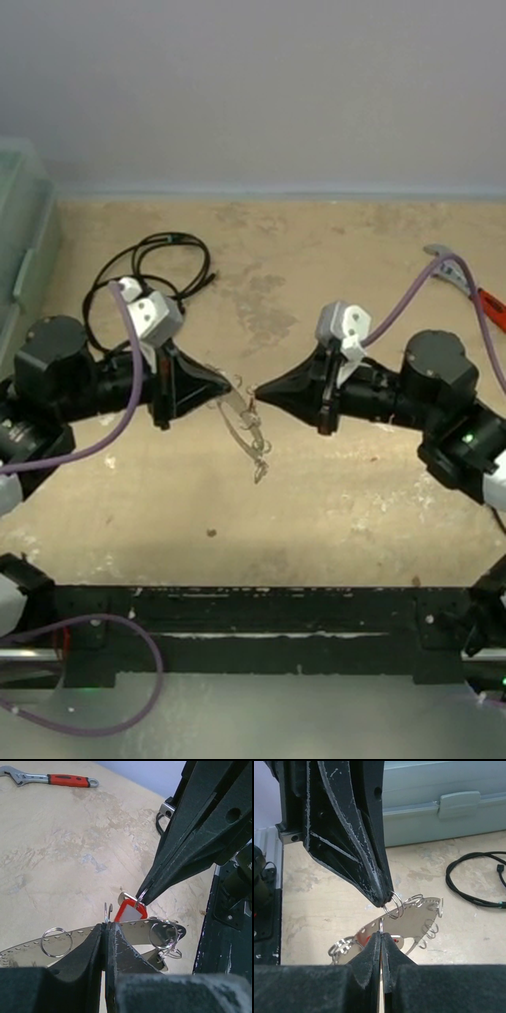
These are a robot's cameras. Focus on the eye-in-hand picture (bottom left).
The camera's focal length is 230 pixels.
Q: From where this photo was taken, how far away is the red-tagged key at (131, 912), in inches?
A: 6.4
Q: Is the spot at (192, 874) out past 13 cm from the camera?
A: yes
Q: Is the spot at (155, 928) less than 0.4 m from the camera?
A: yes
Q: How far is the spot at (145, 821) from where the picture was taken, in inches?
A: 23.9
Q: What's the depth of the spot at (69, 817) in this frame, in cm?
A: 53.5
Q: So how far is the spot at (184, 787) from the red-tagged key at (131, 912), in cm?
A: 11.0
